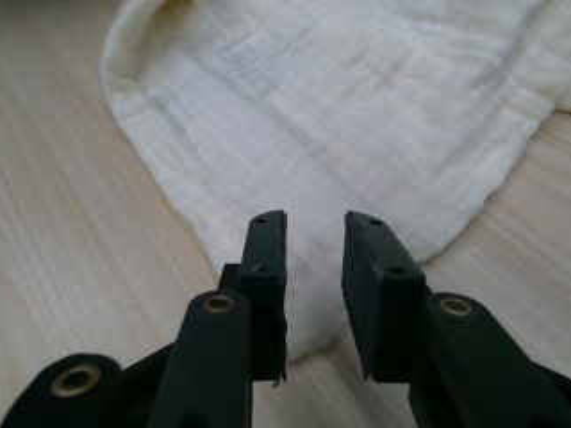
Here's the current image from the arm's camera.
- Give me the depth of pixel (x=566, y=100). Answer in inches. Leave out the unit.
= 6.5
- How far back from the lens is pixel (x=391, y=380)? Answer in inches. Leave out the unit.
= 3.0
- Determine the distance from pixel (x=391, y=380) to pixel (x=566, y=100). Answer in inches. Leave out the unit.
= 6.1
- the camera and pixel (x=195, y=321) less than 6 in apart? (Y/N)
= Y
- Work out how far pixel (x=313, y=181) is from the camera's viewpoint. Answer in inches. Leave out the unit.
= 6.2
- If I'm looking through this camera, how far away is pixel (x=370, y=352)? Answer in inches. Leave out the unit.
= 3.0
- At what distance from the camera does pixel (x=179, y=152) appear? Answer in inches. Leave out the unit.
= 6.7
